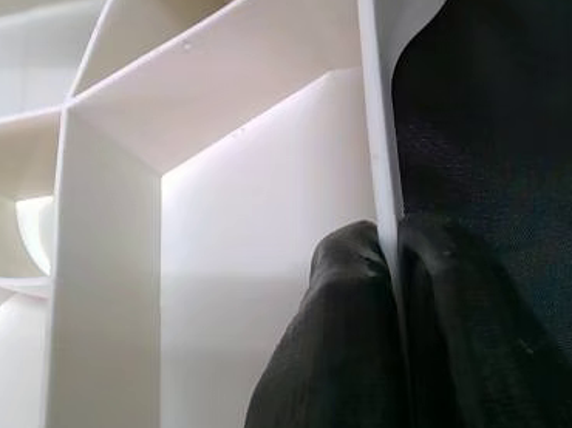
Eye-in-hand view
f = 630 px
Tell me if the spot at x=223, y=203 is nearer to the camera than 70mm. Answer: no
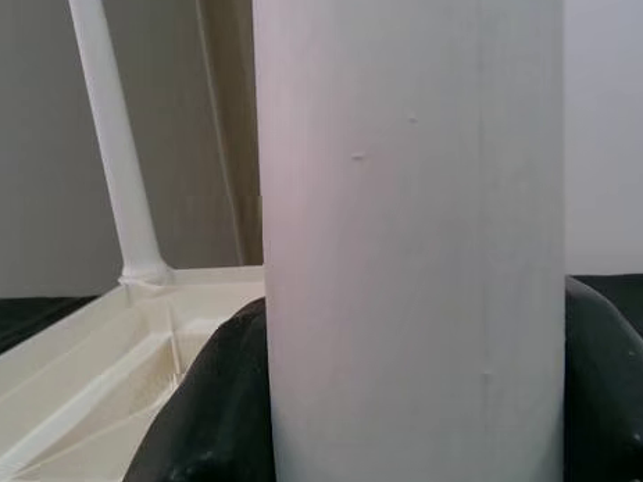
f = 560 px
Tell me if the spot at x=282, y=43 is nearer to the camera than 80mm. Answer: yes
